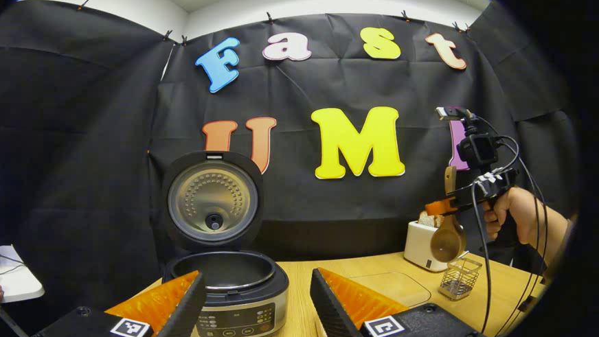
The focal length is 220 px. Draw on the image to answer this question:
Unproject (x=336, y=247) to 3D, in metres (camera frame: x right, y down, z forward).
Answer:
(0.144, 0.317, 0.729)

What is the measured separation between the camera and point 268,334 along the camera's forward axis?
24.2 cm

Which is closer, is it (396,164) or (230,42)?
(396,164)

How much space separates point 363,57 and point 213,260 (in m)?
0.936

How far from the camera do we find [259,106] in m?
0.820

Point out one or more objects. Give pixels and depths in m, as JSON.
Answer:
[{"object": "open rice cooker", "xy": [229, 296], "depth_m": 0.227}]

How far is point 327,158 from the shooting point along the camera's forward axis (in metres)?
0.742

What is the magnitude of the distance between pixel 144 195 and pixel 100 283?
49.7cm

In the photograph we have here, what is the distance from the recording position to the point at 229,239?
1.352 feet

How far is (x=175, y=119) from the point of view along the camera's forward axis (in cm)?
81.9

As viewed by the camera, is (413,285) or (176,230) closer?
(176,230)

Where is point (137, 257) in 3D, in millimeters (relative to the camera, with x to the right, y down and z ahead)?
(-656, 415, 642)

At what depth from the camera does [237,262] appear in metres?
0.382

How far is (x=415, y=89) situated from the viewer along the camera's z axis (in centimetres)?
71.1

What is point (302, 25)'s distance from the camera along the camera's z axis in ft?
2.751

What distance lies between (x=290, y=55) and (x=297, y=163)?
53.8 centimetres

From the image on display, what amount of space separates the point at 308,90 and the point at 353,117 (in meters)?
0.207
